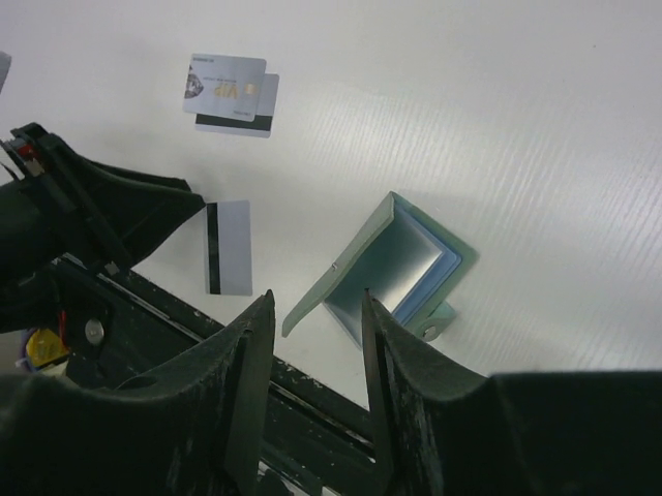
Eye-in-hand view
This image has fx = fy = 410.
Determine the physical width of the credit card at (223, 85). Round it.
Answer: Around 5 centimeters, I'd say.
